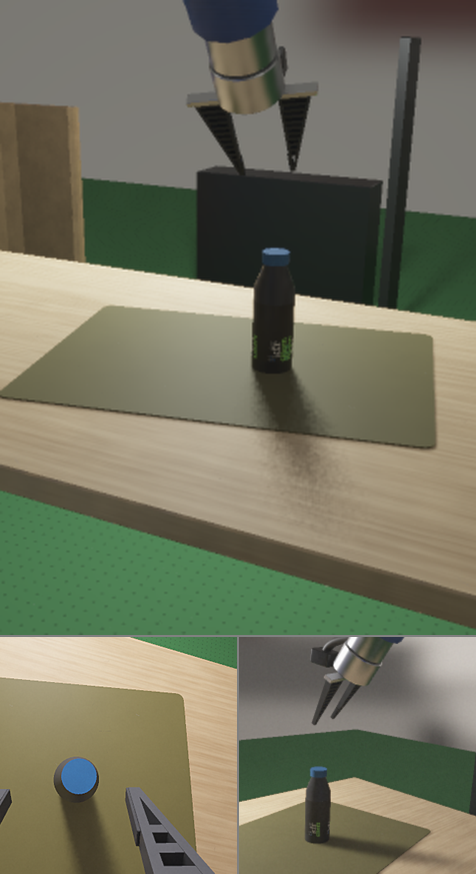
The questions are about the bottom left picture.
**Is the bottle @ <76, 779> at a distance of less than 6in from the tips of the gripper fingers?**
Yes.

